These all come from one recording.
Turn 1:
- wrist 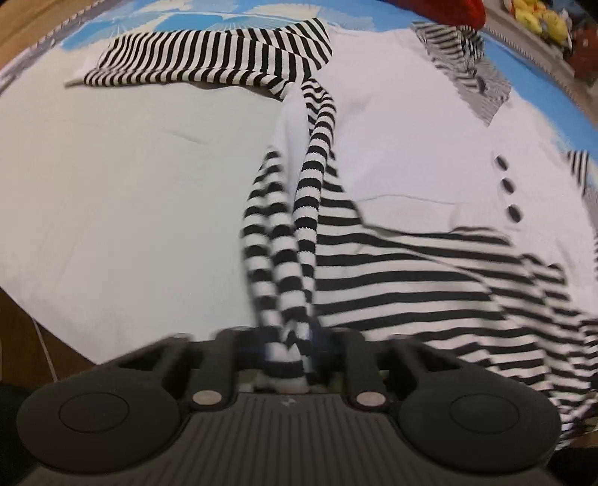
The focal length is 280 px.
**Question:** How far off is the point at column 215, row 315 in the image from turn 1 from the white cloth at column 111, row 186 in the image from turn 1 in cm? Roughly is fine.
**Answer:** Roughly 13 centimeters

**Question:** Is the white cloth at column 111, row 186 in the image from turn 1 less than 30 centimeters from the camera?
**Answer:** Yes

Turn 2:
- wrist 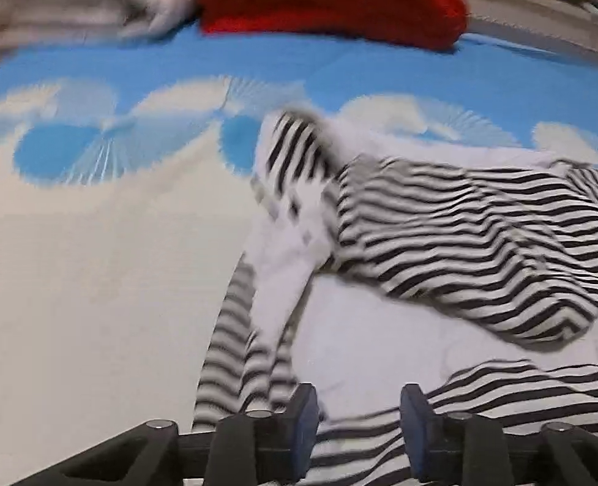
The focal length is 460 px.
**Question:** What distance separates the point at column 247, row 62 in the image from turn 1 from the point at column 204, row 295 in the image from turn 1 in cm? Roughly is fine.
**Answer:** Roughly 25 centimeters

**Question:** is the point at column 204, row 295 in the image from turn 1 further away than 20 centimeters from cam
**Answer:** No

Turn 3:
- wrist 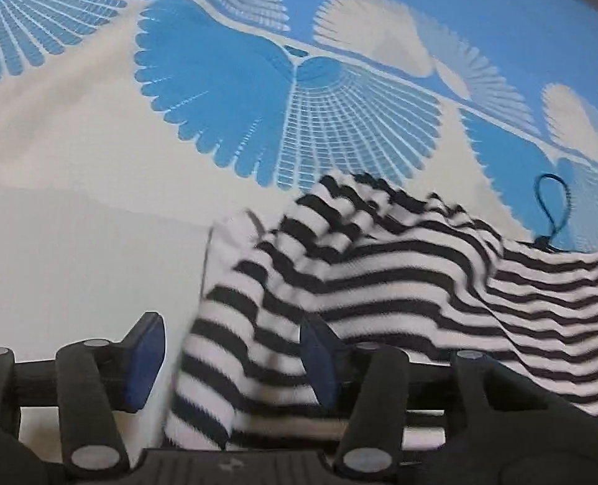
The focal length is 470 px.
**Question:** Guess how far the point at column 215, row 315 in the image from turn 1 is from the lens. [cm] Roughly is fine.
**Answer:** Roughly 15 centimeters

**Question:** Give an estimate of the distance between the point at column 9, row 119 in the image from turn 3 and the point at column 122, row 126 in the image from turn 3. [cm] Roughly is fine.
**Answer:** Roughly 7 centimeters

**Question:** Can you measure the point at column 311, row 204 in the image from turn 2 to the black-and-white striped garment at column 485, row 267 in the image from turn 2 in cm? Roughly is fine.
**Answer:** Roughly 17 centimeters

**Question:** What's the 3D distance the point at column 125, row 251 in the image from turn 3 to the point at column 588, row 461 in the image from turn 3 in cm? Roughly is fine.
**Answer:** Roughly 22 centimeters

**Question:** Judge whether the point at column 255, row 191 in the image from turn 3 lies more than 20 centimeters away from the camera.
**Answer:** Yes

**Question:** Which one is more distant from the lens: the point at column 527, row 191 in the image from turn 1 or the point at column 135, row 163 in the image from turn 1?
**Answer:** The point at column 527, row 191 in the image from turn 1

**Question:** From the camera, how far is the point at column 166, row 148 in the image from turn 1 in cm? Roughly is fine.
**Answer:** Roughly 20 centimeters

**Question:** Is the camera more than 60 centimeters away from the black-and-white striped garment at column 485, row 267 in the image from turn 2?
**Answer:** No

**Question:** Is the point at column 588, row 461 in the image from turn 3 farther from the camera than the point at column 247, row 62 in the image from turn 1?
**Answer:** No

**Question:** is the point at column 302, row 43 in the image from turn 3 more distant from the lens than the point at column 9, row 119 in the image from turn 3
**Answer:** Yes

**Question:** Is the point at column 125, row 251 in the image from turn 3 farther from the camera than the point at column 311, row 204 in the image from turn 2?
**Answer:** No

